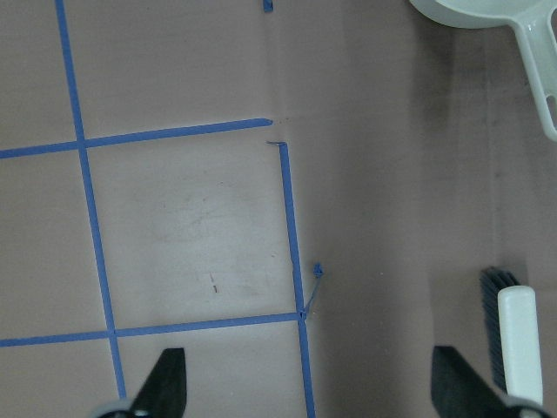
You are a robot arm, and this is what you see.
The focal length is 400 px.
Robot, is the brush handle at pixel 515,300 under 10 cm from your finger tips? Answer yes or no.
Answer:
No
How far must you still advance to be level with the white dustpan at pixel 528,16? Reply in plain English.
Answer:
The forward distance from the fingertips along the gripper's axis to the white dustpan at pixel 528,16 is 27.0 cm.
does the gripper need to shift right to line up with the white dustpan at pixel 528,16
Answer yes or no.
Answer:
Yes
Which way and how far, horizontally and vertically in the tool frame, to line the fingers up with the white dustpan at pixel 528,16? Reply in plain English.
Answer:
The in-plane displacement from the gripper axis to the white dustpan at pixel 528,16 amounts to 23.4 cm right and 22.3 cm up.
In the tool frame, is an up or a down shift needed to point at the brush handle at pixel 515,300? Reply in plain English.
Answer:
In the gripper's own frame, pointing straight at the brush handle at pixel 515,300 requires the gripper to move down.
